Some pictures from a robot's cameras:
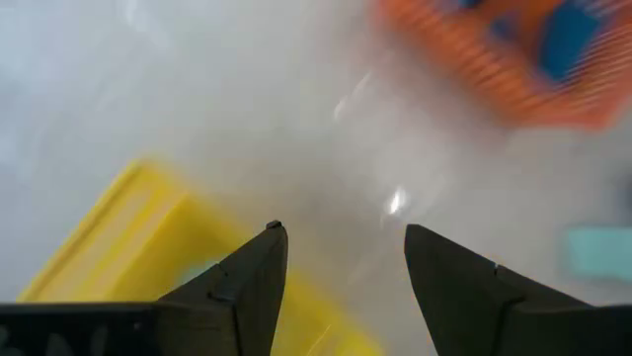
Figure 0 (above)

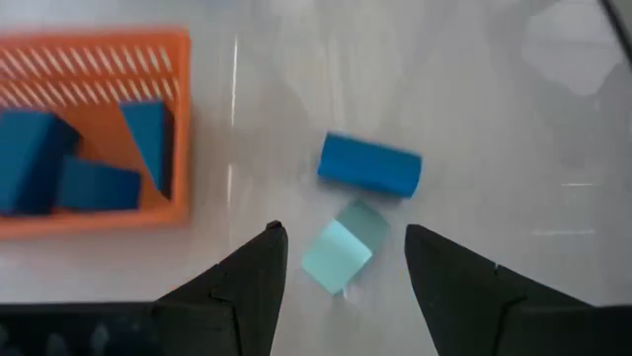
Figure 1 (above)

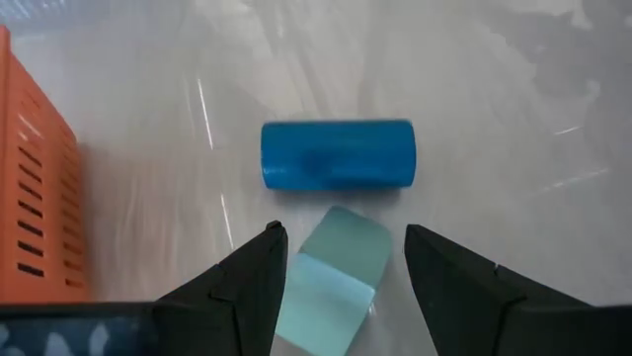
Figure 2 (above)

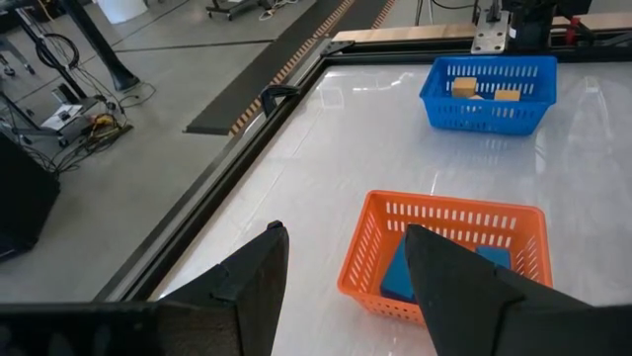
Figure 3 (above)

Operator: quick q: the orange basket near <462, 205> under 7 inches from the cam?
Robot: No
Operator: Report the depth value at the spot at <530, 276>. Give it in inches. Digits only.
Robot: 9.8
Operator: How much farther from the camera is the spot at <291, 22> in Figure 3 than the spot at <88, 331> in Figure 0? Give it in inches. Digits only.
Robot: 137.2
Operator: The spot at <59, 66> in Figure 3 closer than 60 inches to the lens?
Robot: No
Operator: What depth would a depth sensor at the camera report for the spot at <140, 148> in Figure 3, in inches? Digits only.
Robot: 92.9
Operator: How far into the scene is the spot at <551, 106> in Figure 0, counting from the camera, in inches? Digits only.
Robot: 7.6
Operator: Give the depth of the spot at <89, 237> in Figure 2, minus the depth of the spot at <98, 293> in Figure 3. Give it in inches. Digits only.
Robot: -53.1
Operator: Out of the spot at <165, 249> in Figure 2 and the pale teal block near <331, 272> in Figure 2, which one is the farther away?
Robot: spot at <165, 249> in Figure 2
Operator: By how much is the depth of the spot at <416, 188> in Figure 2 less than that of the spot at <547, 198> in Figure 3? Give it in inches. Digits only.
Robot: 7.5
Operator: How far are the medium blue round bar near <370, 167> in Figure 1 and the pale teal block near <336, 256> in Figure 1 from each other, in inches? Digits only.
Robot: 2.3
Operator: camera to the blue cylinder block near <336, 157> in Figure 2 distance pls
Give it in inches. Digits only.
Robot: 5.2
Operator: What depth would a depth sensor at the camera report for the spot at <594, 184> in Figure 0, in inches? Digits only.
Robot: 9.3
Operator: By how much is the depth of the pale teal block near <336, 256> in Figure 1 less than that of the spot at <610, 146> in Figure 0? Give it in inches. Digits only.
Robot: 2.0
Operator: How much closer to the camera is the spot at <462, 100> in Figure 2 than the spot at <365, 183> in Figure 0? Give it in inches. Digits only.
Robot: 2.1
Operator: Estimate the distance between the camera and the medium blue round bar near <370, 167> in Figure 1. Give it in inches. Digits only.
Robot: 7.9
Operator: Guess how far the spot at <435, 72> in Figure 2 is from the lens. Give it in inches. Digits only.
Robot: 7.0
